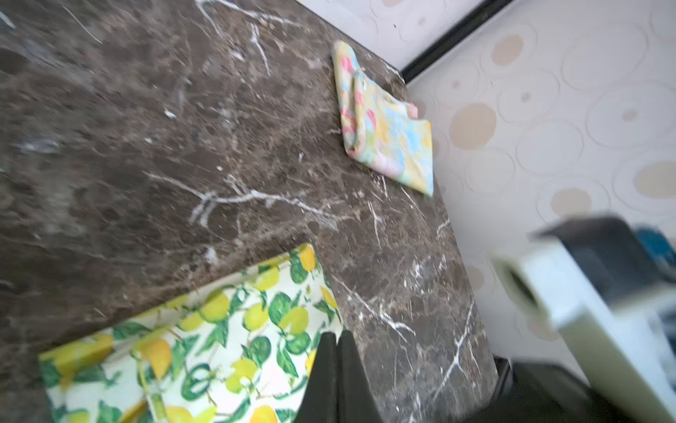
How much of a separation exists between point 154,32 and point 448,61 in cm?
64.2

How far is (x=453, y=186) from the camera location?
621 mm

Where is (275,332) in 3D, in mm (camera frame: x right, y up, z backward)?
(-50, -95, -199)

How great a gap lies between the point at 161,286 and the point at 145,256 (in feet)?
0.07

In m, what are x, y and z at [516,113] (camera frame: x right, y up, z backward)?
(0.401, 0.202, -0.522)

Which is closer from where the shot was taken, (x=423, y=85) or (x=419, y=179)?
(x=419, y=179)

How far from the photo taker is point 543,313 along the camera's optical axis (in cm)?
10.3

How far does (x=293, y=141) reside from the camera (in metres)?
0.29

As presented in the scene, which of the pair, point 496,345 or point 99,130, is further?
point 496,345

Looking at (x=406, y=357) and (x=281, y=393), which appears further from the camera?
(x=406, y=357)

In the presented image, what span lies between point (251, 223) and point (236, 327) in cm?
8.6

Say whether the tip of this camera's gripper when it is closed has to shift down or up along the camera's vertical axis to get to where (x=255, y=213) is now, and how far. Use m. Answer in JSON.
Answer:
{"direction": "up", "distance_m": 0.049}

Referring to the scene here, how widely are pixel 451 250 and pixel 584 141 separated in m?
0.31

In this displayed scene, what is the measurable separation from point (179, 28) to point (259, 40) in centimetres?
9.6

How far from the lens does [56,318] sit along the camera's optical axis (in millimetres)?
135

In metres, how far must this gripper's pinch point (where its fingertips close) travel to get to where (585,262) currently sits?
0.11

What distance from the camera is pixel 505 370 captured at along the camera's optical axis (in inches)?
20.91

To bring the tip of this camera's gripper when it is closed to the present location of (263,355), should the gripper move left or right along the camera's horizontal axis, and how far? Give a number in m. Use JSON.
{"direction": "left", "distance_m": 0.057}

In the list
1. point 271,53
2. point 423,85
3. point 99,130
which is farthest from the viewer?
point 423,85

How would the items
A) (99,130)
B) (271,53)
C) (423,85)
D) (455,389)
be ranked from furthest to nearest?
(423,85) > (455,389) > (271,53) > (99,130)

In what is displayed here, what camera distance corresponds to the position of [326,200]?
0.30 metres

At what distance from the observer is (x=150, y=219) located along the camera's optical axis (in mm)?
176

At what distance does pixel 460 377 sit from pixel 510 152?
44.9cm

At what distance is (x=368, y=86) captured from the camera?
1.316ft

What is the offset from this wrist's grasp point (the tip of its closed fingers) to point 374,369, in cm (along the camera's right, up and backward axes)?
(4.6, -12.5, -18.4)

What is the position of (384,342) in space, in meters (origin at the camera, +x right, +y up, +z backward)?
(0.063, -0.156, -0.302)

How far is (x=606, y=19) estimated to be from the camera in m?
0.42
